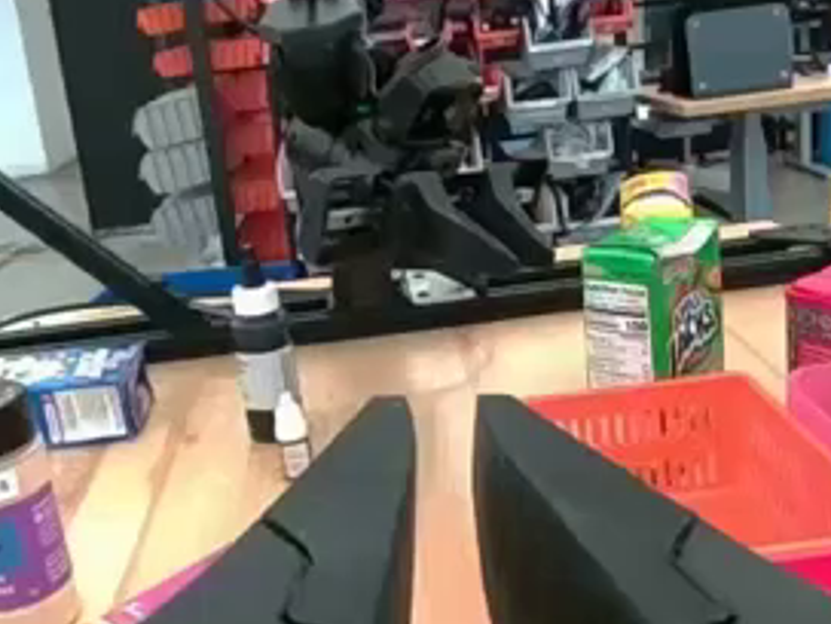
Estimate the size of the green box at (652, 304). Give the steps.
True size ≈ 7.9 cm
Endpoints: (649, 221), (656, 377)
Size in pixels = √((656 - 649)² + (377 - 221)²) = 156 px
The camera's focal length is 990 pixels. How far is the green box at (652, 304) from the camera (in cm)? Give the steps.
Depth = focal length × true size / size in pixels = 990 × 7.9 / 156 = 50.1 cm
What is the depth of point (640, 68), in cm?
232.2
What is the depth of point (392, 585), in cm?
6.9
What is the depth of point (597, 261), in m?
0.482
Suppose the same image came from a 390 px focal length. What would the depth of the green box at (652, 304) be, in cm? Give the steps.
Depth = focal length × true size / size in pixels = 390 × 7.9 / 156 = 19.8 cm
